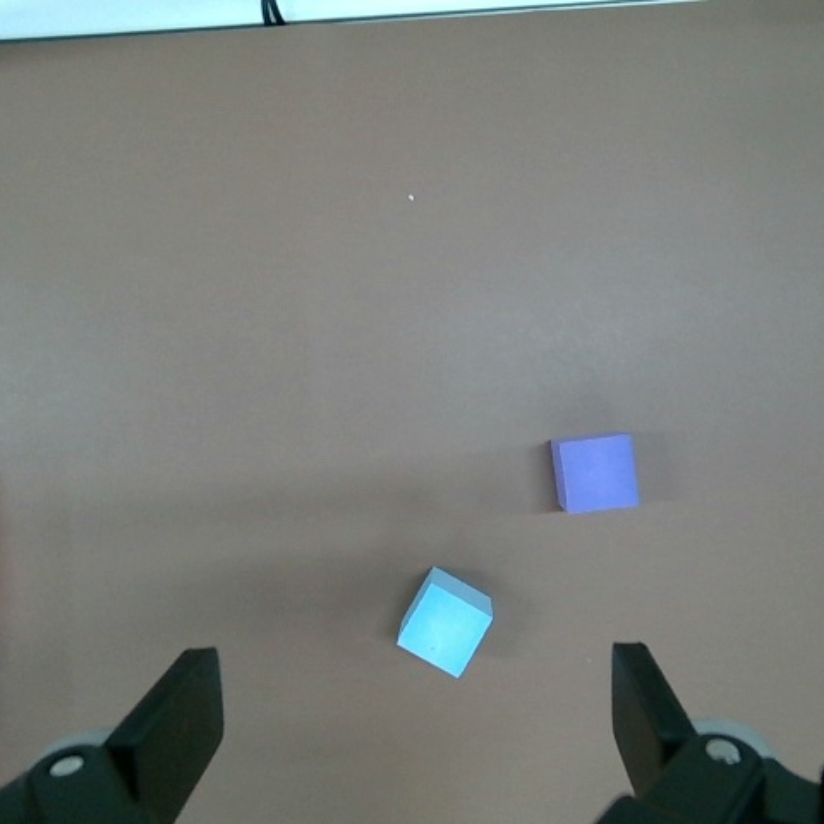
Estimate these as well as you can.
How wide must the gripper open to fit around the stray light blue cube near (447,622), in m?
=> 0.064 m
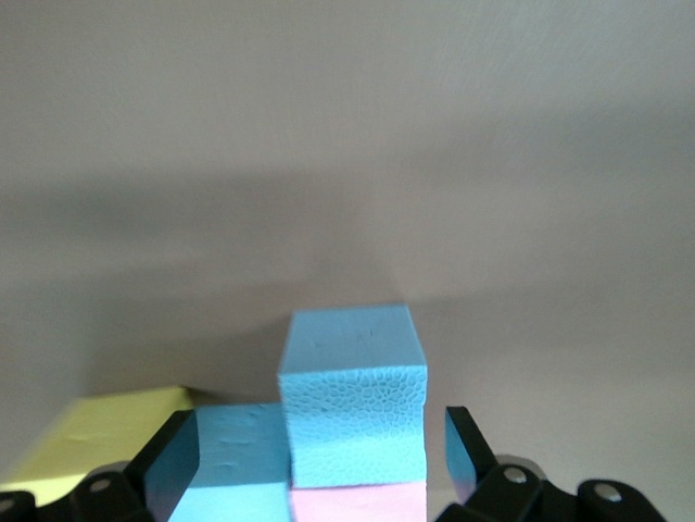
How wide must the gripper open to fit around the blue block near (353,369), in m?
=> 0.058 m
